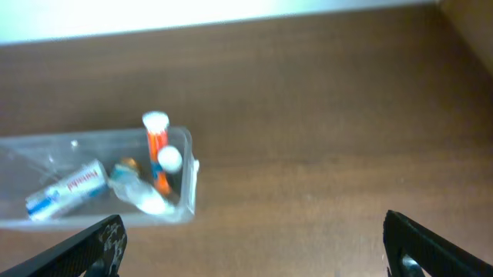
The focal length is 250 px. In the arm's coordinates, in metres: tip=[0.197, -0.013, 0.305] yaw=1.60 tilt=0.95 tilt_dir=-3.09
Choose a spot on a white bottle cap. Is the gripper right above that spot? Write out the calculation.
White bottle cap: at (155, 118)
Where the gripper would land: (252, 266)
Offset right in the picture: about -0.132 m
Offset up in the picture: about 0.177 m
Picture right, in the arm's axes = (cos(yaw), sin(yaw)) = (cos(1.60), sin(1.60)) = (-0.029, 1.000)
Picture up, in the arm's axes = (-sin(yaw), cos(yaw)) = (-1.000, -0.029)
Move = offset right * picture right + offset up * picture up = -0.132 * (-0.029, 1.000) + 0.177 * (-1.000, -0.029) = (-0.173, -0.137) m
New position = tip + move = (0.197, -0.013) + (-0.173, -0.137) = (0.024, -0.150) m
Length of the move = sqrt((-0.173)^2 + (-0.137)^2) = 0.221 m
Lined up (within 0.02 m)? 0.221 >= 0.02, so no
